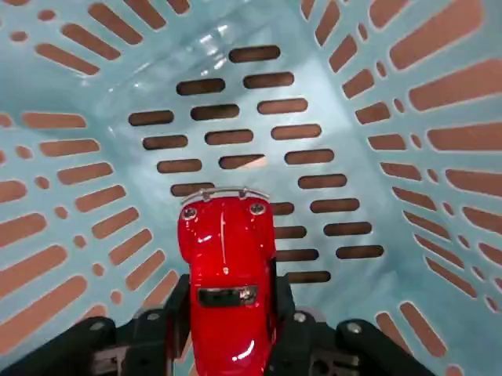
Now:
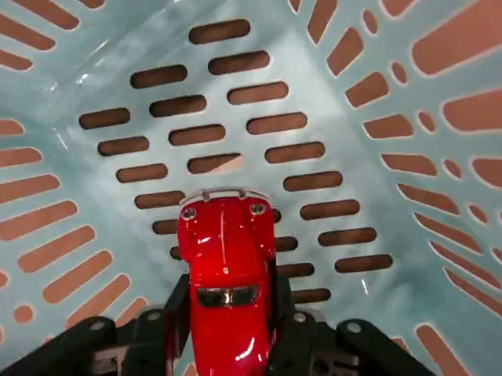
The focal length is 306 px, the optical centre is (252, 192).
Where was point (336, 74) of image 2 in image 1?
[349, 97]
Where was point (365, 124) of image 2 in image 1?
[369, 138]
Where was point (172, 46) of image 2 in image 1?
[214, 63]
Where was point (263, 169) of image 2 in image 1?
[282, 169]
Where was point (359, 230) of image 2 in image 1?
[358, 224]
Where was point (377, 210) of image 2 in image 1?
[373, 207]
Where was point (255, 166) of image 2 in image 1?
[275, 166]
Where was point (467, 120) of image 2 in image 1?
[442, 143]
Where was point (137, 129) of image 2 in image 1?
[178, 129]
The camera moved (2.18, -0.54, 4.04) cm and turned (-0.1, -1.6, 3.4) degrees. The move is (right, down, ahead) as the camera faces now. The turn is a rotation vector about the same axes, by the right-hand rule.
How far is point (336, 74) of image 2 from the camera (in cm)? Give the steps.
Same point in image 1: (349, 97)
Lens distortion: small
Without the rotation = (349, 97) rotated by (0.1, 1.6, -3.4) degrees = (353, 90)
Shift in x = 353 - 336 = 17 px
Pixels from centre = 353 - 252 = 101 px
Depth = (focal length · move right - pixels from centre · move ahead) / shift = (306 · 2.18 - 101 · 4.04) / 17 = (667.08 - 408.04) / 17 = 259.04 / 17 = 15.2 cm
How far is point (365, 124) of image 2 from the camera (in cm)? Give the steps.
Same point in image 1: (369, 138)
Lens distortion: small
Without the rotation = (369, 138) rotated by (0.1, 1.6, -3.4) degrees = (375, 130)
Shift in x = 375 - 365 = 10 px
Pixels from centre = 375 - 252 = 123 px
Depth = (focal length · move right - pixels from centre · move ahead) / shift = (306 · 2.18 - 123 · 4.04) / 10 = (667.08 - 496.92) / 10 = 170.16 / 10 = 17.0 cm
